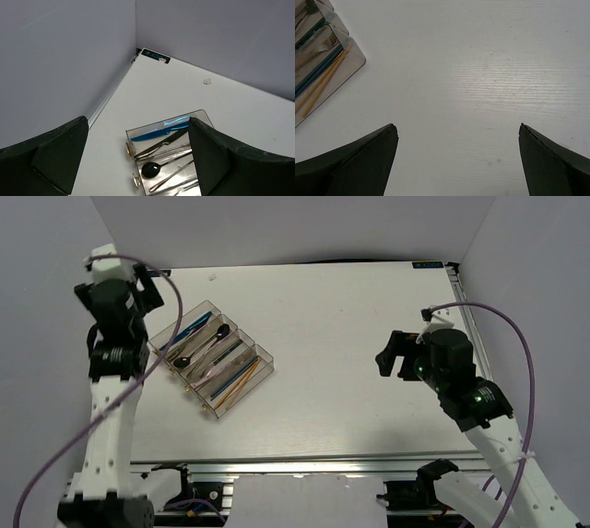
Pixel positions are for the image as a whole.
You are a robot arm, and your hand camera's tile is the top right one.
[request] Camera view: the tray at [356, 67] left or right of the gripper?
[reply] Left.
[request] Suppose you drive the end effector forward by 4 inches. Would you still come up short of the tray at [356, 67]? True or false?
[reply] True.
